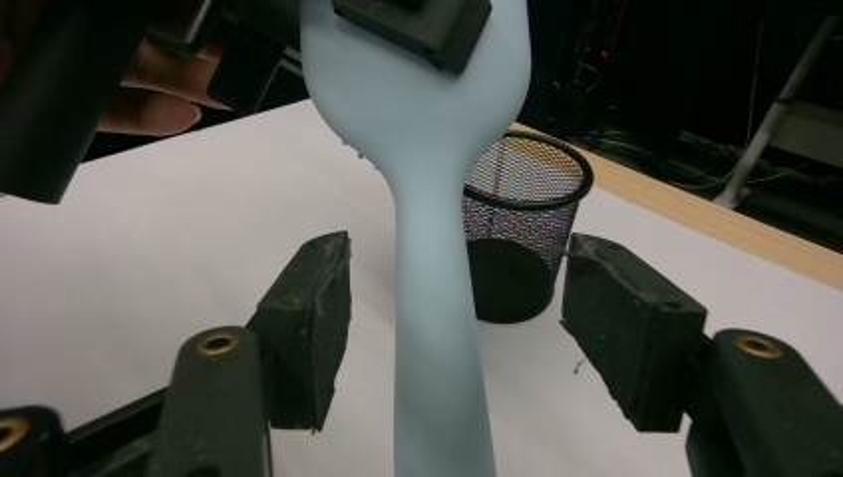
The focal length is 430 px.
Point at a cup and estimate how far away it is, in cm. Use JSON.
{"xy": [531, 175], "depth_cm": 29.6}
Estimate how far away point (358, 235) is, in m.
0.357
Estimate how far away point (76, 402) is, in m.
0.239
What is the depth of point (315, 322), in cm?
7.1
